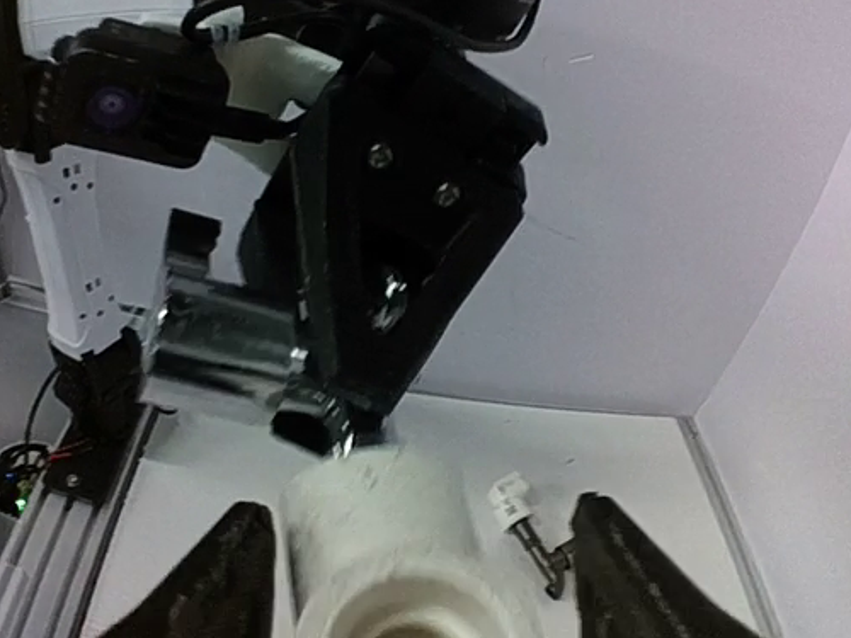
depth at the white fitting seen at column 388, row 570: 0.08m
